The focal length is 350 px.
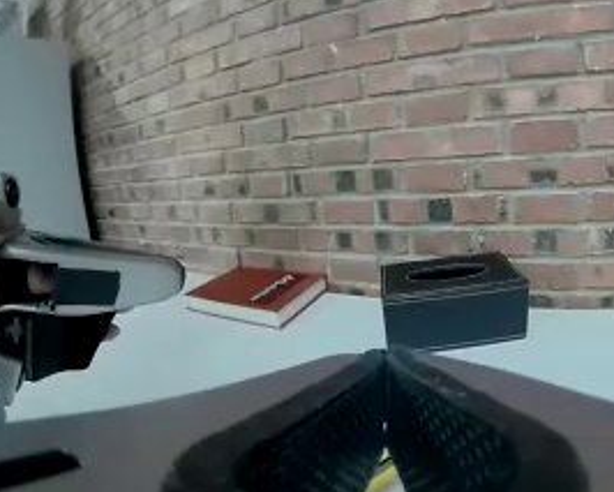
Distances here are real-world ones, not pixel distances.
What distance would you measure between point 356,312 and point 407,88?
15.71 inches

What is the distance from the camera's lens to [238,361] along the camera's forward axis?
1.777ft

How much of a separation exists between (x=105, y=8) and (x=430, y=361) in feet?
4.42

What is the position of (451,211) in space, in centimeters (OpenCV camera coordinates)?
(23.7, -5.3, 54.2)

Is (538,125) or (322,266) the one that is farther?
(322,266)

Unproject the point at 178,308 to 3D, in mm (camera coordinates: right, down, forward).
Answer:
(-270, 134, 755)

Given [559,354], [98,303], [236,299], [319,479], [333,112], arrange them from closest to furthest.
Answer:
[319,479]
[98,303]
[559,354]
[333,112]
[236,299]

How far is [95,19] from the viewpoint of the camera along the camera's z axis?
38.81 inches

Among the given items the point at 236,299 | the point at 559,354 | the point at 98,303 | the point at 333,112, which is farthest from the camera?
the point at 236,299

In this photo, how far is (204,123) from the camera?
0.80 m

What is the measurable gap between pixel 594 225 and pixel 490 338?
0.788 ft

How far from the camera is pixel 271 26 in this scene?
620 mm

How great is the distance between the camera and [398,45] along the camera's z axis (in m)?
0.50

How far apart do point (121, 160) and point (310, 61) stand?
2.431 feet

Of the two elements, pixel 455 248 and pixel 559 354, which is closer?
pixel 559 354

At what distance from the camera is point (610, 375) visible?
313mm

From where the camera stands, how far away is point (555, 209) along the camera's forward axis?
44.5 cm

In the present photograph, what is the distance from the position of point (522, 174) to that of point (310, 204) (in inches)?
15.76

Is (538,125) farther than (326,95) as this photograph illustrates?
No

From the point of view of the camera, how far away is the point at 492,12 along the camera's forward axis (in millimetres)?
399

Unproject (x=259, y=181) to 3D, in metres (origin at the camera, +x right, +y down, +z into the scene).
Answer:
(-0.103, -0.135, 0.749)

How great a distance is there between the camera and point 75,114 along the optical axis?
118.1 centimetres

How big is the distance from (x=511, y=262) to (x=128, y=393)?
612 mm
